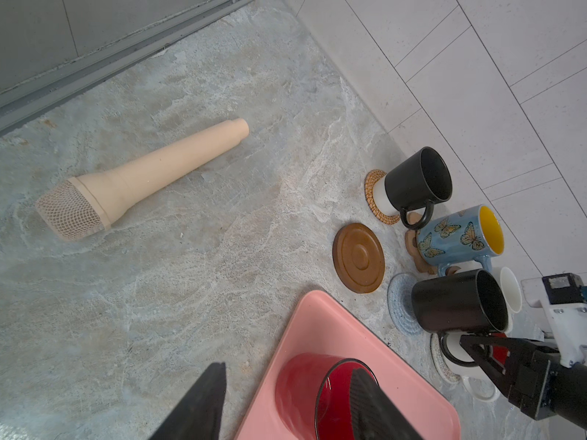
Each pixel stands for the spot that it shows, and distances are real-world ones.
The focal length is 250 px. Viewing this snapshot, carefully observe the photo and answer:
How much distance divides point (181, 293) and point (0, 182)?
182mm

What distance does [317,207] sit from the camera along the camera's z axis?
404mm

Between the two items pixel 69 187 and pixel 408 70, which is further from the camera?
pixel 408 70

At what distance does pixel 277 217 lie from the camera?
35.6cm

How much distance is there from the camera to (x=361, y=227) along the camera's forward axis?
42.8cm

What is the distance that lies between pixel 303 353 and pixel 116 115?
0.35m

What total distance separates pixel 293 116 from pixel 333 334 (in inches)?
13.22

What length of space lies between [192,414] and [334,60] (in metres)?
0.64

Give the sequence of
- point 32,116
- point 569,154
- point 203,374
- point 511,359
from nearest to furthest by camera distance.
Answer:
point 203,374 < point 32,116 < point 511,359 < point 569,154

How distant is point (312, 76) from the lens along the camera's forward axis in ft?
1.60

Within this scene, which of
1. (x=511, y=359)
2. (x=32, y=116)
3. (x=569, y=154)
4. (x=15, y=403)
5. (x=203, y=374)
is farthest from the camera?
(x=569, y=154)

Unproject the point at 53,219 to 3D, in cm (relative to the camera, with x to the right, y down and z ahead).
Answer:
(-19.5, 0.0, 19.7)

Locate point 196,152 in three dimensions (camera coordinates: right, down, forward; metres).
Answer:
(-0.114, -0.072, 0.289)

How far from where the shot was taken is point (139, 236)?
25.8 cm

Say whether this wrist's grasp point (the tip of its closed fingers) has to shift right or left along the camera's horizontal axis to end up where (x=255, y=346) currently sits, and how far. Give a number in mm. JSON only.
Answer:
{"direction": "left", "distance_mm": 43}

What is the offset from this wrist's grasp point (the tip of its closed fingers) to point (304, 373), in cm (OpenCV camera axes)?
(1.5, 10.0, 16.8)

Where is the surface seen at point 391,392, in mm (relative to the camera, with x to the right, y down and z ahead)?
(153, 252, 374)

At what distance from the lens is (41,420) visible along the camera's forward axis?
18.4cm

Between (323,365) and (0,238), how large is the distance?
31.0cm

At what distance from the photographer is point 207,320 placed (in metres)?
0.27

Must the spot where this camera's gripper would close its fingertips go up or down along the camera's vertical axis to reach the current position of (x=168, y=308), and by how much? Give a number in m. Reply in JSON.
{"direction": "down", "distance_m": 0.032}

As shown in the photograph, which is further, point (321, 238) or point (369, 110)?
point (369, 110)

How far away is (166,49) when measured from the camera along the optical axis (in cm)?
34.0

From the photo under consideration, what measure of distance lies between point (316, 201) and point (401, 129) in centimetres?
33.3

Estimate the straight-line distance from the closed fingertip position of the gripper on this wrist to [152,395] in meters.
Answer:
0.21

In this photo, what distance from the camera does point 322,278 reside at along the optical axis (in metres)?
0.37

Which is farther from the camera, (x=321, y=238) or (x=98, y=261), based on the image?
(x=321, y=238)
